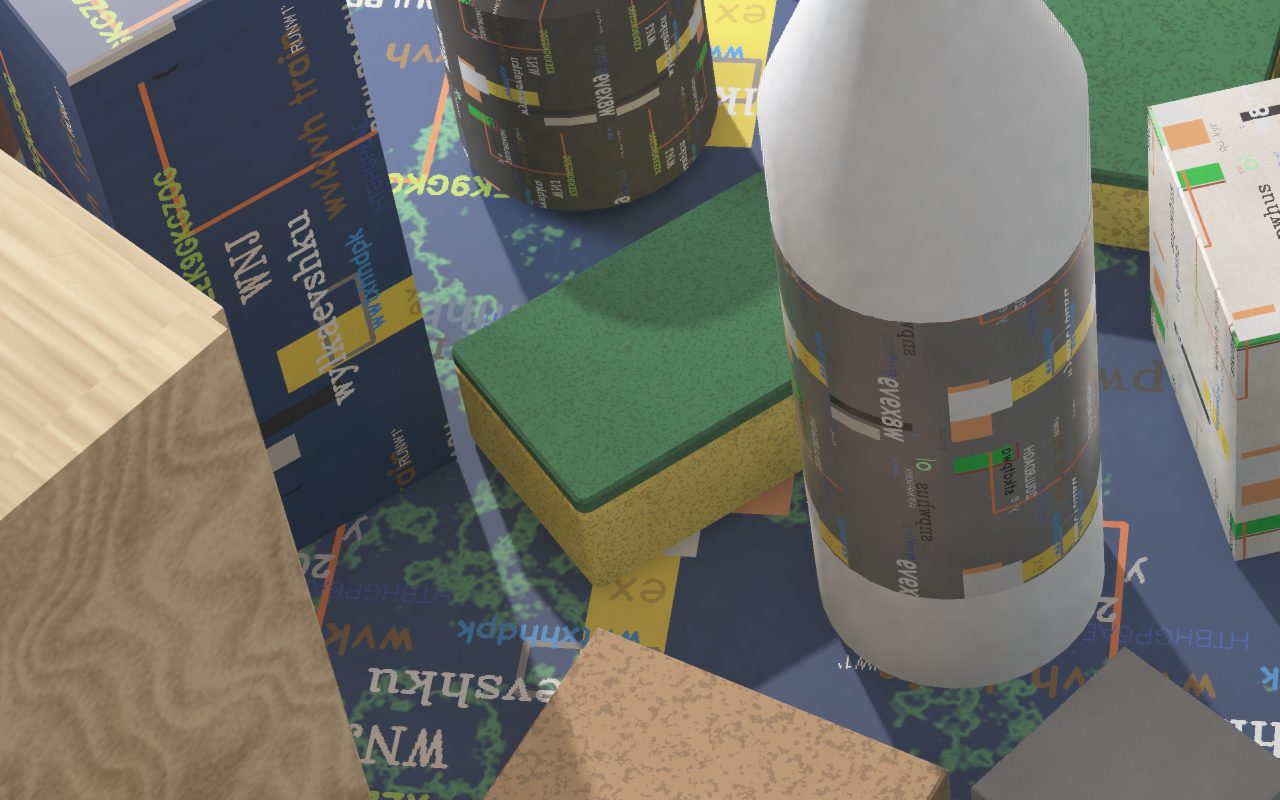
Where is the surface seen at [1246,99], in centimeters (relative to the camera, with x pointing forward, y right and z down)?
(102.5, 15.7, -7.8)

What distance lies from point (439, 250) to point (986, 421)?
24.9 centimetres

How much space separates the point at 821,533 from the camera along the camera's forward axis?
39.96 inches

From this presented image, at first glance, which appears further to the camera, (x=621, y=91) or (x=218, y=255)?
(x=621, y=91)

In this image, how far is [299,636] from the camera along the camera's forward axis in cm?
88.2

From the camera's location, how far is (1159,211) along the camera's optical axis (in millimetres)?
1044

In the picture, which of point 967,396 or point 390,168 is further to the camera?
point 390,168

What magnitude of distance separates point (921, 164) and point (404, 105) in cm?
33.2

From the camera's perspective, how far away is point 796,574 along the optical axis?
1.06 m

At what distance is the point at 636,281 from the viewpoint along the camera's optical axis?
3.534ft

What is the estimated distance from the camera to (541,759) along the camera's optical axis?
990mm

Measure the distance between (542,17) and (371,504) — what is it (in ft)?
0.46

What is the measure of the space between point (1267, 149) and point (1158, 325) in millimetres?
86

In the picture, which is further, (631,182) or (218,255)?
(631,182)

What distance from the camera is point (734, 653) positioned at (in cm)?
104.6

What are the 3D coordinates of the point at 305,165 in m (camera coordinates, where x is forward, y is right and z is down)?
(0.984, -0.083, -0.058)

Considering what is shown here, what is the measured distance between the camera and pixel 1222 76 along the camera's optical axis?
3.641ft
